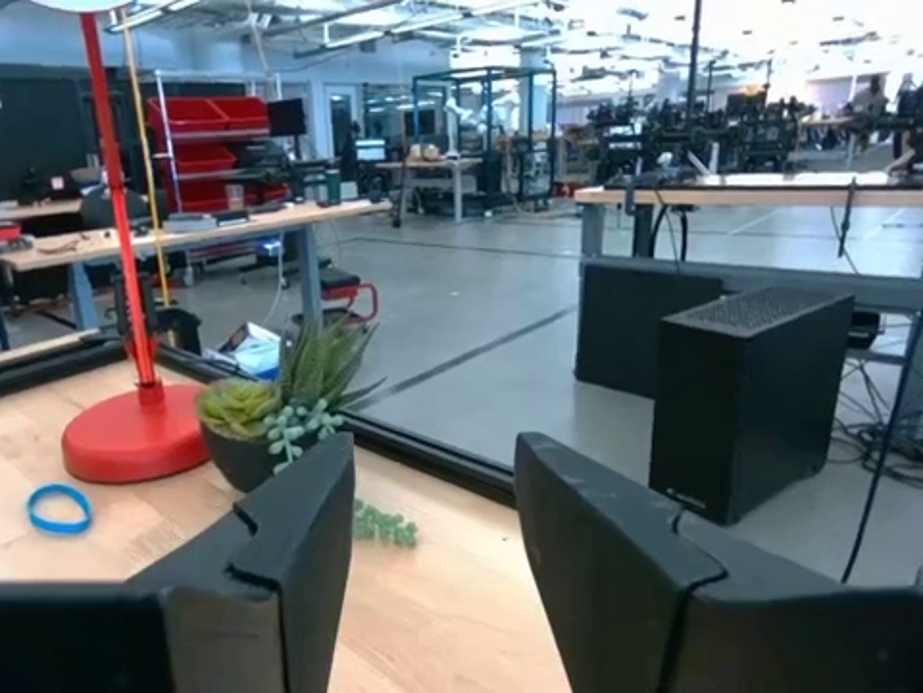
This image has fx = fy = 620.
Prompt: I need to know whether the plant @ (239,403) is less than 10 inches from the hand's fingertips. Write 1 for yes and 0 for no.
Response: 0

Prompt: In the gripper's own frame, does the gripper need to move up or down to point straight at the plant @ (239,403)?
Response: down

